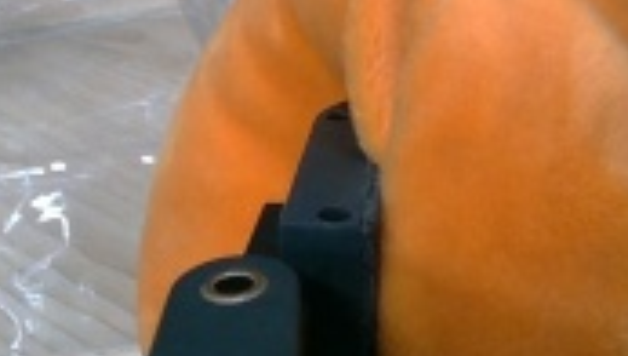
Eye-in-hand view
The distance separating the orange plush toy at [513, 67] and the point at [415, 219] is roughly 18 mm.
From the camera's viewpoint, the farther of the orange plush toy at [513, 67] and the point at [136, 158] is the point at [136, 158].
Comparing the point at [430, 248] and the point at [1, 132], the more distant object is the point at [1, 132].
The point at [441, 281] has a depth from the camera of 76 mm.
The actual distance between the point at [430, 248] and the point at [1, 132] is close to 375 mm.
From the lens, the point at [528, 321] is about 73 mm away.
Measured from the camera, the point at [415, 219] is 77 mm away.
